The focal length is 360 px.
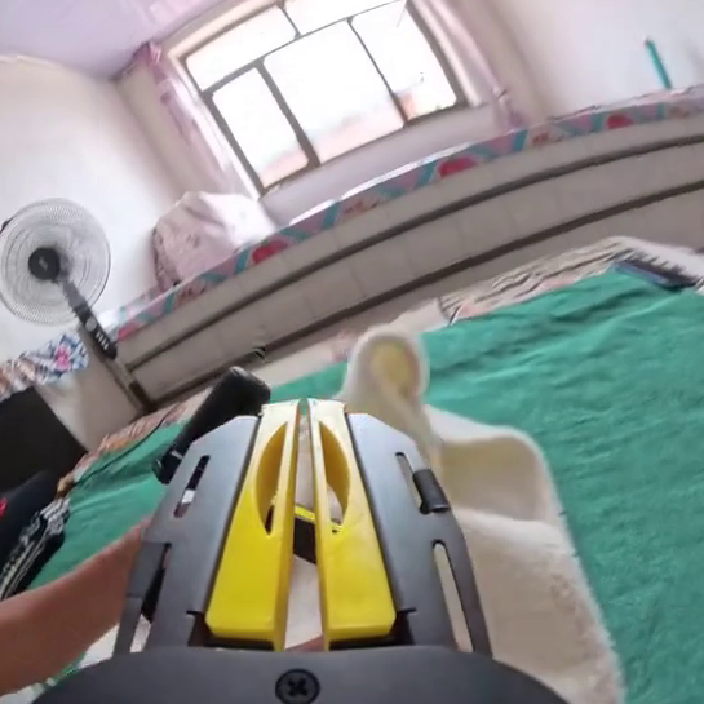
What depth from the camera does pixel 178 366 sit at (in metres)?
1.81

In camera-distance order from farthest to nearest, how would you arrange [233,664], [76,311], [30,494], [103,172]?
[103,172], [76,311], [30,494], [233,664]

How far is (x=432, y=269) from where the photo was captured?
158.0cm

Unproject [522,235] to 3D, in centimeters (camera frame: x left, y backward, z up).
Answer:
(-74.6, -149.6, 52.3)

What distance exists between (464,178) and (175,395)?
1.79 metres

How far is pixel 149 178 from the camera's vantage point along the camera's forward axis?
2.97 meters

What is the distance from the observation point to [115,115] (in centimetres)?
273.6

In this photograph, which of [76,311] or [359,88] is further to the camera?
[359,88]

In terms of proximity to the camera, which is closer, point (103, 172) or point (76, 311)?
point (76, 311)

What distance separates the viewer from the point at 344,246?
1.54m

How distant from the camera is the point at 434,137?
3294mm

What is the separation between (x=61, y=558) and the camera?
64.7cm

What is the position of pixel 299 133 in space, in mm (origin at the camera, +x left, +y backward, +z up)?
(475, -3384, 2234)

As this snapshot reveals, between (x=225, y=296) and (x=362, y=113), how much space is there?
2.81 meters

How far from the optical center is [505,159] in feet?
4.49

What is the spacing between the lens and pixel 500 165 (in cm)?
138.2

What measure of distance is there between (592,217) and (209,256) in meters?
2.40

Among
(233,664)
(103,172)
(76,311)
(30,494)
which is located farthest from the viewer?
(103,172)

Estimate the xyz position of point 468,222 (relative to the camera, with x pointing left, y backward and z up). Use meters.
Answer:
(-0.495, -1.488, 0.554)

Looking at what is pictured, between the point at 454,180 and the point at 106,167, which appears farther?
the point at 106,167

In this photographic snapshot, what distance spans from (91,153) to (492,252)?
10.017ft

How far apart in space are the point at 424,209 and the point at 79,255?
4.613 feet

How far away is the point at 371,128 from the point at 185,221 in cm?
206.7
